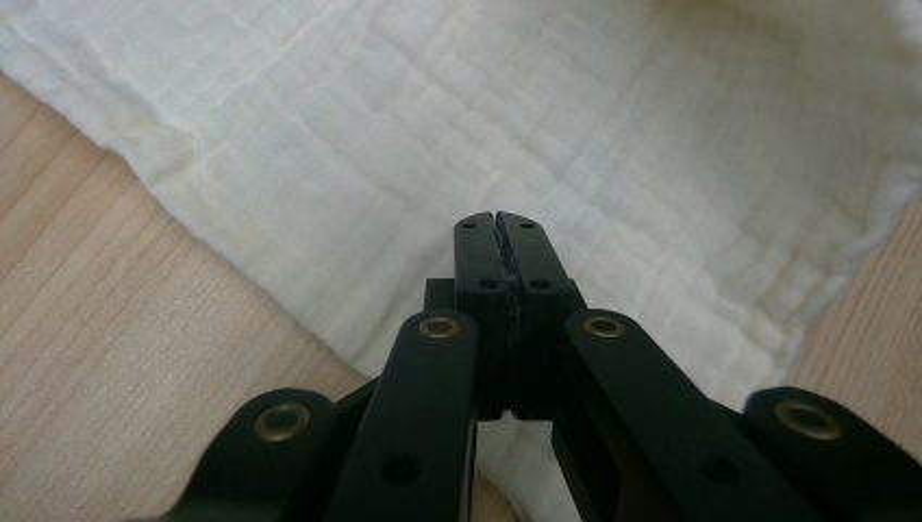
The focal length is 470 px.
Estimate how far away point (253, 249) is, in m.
0.11
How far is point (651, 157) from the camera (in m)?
0.12
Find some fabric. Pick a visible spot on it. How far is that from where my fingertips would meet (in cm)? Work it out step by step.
Where the fingertips would meet: at (503, 269), depth ≈ 11.2 cm
Fabric: at (566, 140), depth ≈ 12.4 cm
Forward = object depth - fingertip depth = 12.4 - 11.2 = 1.2 cm
Right of the fingertips ≈ 1.8 cm
Down from the fingertips ≈ -3.4 cm
Total distance = √(forward² + right² + down²) = √(1.2² + 1.8² + (-3.4)²) = 4.0 cm
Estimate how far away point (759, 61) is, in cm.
13.9
